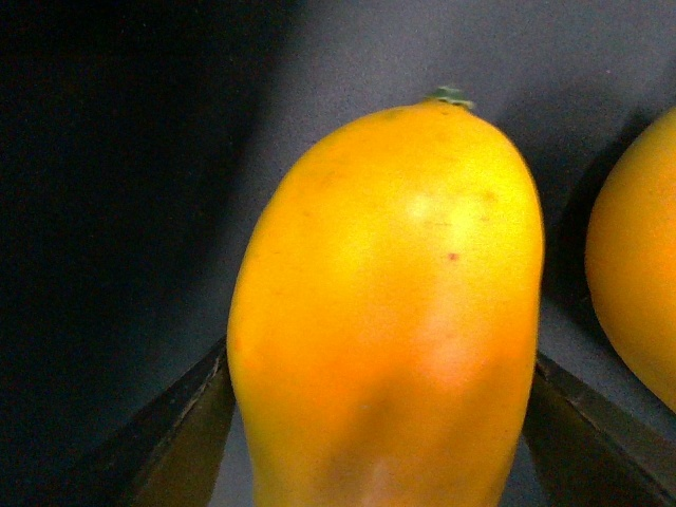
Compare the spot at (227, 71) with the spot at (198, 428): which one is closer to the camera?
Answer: The spot at (198, 428), by the look of it.
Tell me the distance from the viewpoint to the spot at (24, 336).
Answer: It's about 13.7 cm away.
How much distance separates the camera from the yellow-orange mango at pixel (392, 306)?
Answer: Estimated at 6.5 cm.
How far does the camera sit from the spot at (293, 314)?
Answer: Approximately 7.0 cm.
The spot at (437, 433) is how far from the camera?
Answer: Its depth is about 6.7 cm.
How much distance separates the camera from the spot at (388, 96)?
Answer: 11.0 cm, roughly.
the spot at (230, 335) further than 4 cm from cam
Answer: Yes
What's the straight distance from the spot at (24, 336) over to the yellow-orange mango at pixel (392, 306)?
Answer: approx 13.4 cm
